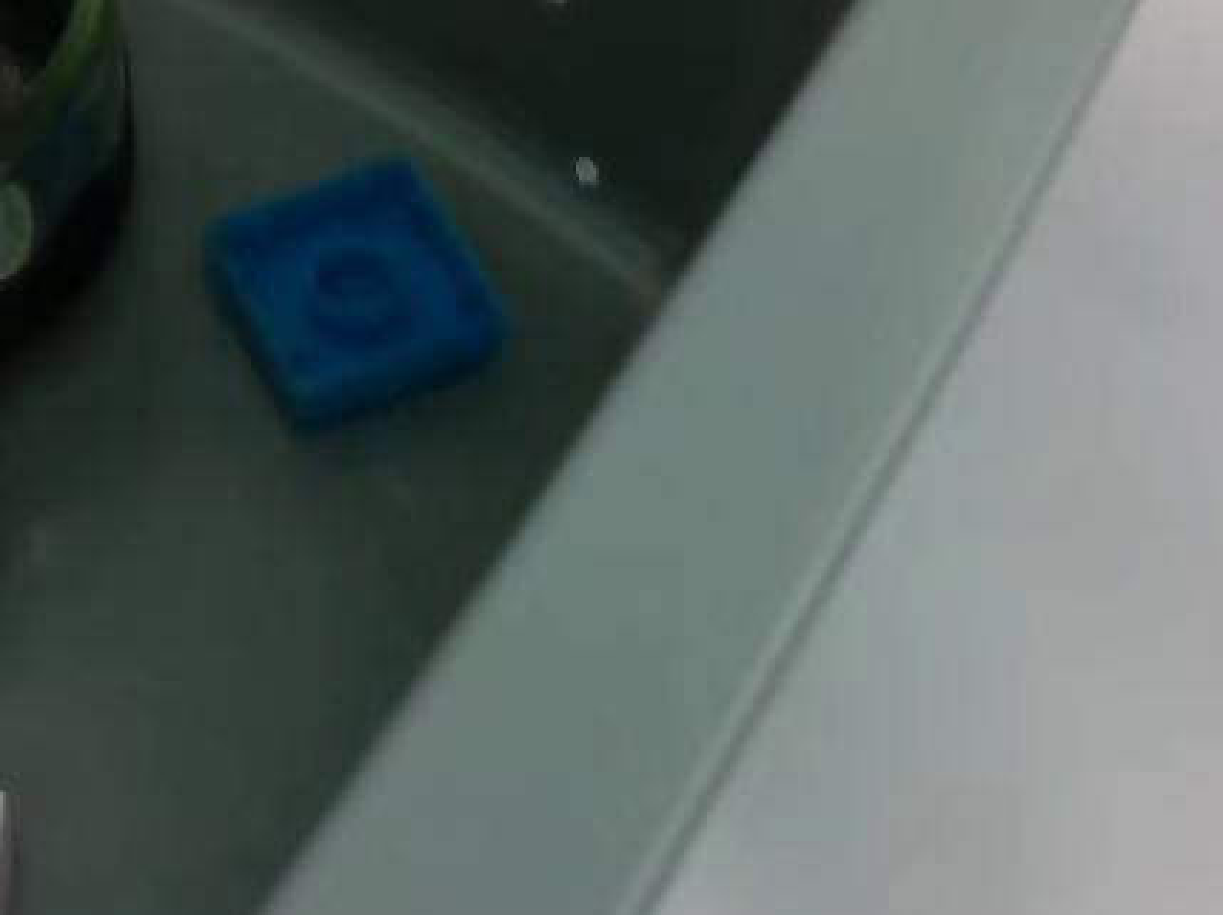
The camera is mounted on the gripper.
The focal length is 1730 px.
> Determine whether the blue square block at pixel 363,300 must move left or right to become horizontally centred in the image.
right
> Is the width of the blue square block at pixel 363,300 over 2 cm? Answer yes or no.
yes
